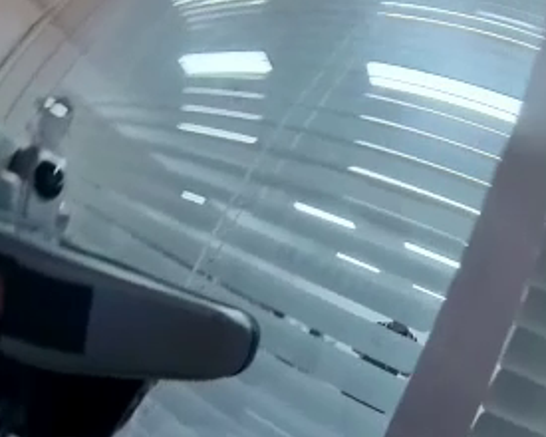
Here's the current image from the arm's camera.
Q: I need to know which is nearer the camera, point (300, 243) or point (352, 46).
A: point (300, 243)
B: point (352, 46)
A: A
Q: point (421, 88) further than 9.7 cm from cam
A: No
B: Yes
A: B
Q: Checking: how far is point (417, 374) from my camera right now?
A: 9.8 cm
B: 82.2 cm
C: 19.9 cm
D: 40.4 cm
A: A
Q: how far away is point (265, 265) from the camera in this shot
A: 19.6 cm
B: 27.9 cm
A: A
